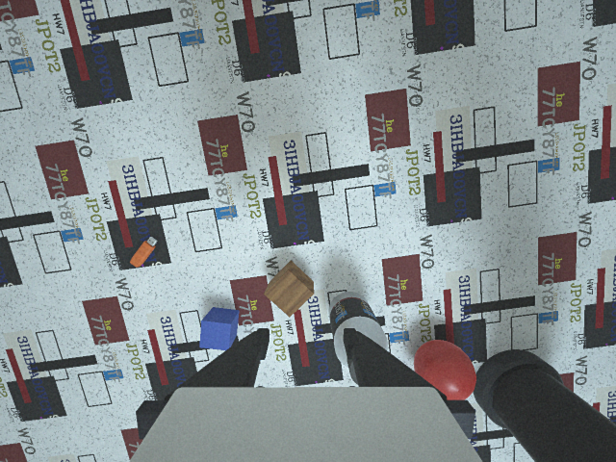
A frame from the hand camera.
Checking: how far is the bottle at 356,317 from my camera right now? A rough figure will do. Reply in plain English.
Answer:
0.22m from the camera.
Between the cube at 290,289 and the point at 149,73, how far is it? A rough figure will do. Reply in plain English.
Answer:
Best guess: 0.25m.
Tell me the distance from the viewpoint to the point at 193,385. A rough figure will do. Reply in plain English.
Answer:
Looks like 0.10m.
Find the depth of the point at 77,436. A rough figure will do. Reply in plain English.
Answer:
Maybe 0.30m.
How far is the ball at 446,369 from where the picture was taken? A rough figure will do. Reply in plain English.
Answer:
About 0.23m from the camera.
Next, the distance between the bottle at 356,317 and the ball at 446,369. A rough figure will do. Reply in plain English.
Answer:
Somewhere around 0.10m.
